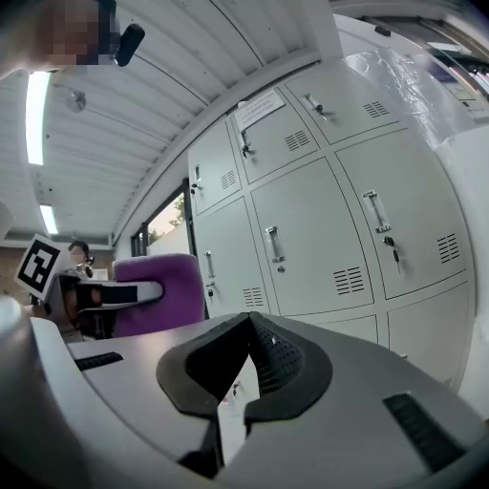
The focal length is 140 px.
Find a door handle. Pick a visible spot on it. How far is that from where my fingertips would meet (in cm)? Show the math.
Where the fingertips would meet: at (238, 310), depth ~ 10.7 cm
Door handle: at (273, 238), depth ~ 42.9 cm
Forward = object depth - fingertip depth = 42.9 - 10.7 = 32.2 cm
Right of the fingertips ~ 8.6 cm
Down from the fingertips ~ -6.6 cm
Distance = sqrt(forward**2 + right**2 + down**2) = sqrt(32.2**2 + 8.6**2 + (-6.6)**2) = 34.0 cm
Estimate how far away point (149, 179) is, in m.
1.860
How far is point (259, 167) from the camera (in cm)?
47.0
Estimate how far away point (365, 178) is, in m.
0.296
